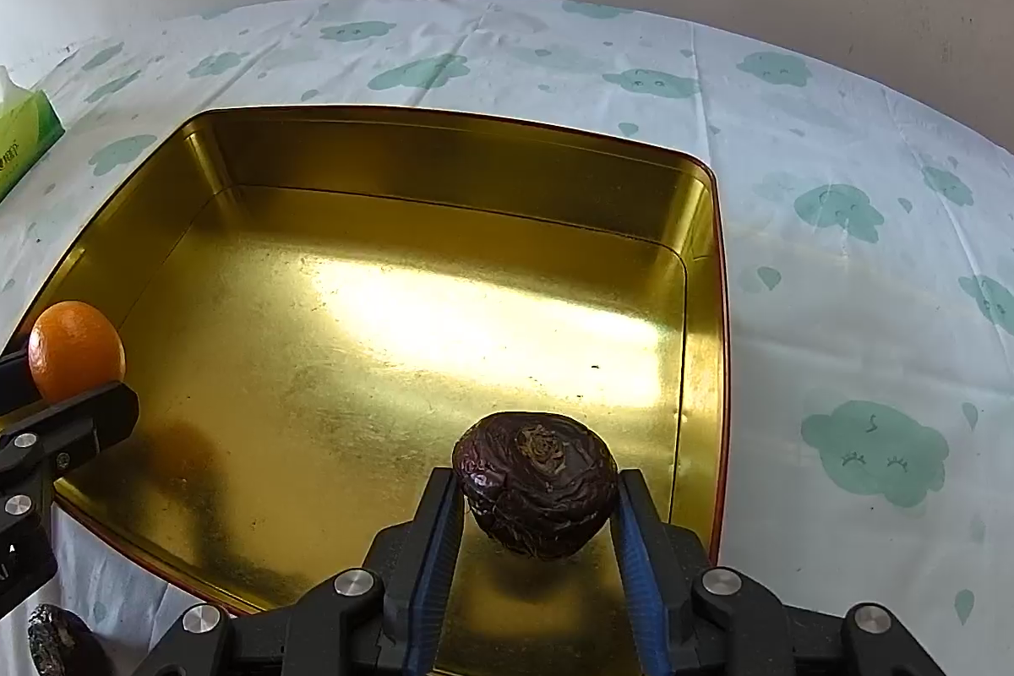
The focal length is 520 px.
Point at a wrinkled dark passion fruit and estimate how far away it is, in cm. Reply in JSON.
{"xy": [535, 483], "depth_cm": 10.5}
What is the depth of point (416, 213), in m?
0.220
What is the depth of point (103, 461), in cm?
14.6
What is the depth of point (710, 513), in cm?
10.6
